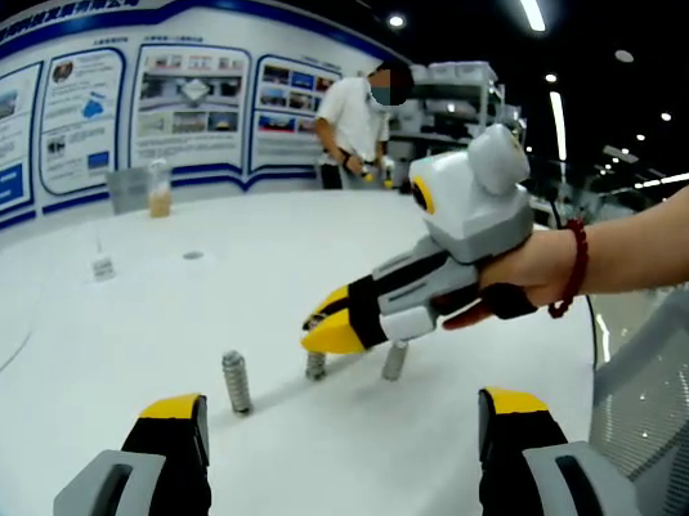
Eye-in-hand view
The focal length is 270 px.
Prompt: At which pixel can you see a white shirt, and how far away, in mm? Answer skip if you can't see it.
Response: (349, 120), 1418mm

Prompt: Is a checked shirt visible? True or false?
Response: false

